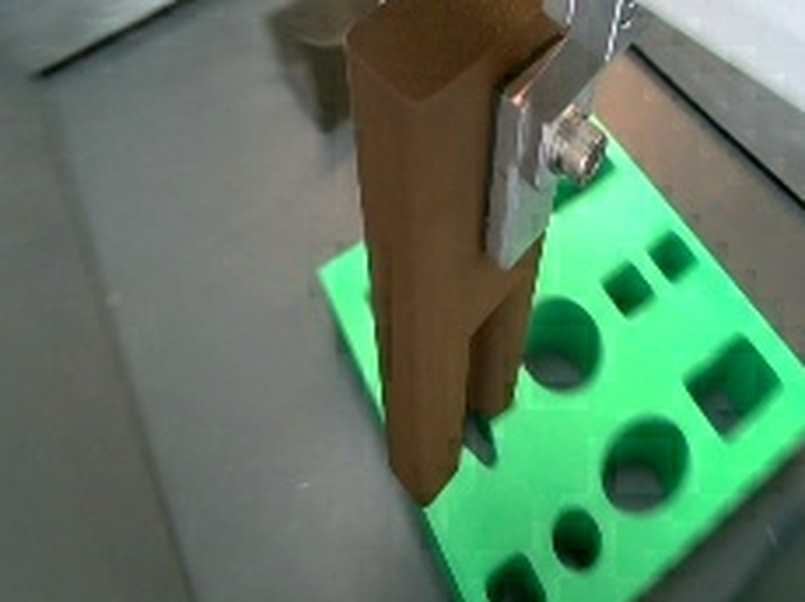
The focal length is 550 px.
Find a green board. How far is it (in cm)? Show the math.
Pixel: (656, 397)
Edge pixels: (435, 547), (725, 278)
Size in pixels = sqrt((725 - 435)^2 + (547 - 278)^2) = 396 px
Physical size ≈ 22.7 cm
Depth = focal length * physical size / size in pixels = 550 * 22.7 / 396 = 31.5 cm
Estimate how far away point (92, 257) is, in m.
0.446
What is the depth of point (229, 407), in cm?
38.4
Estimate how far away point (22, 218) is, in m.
0.413
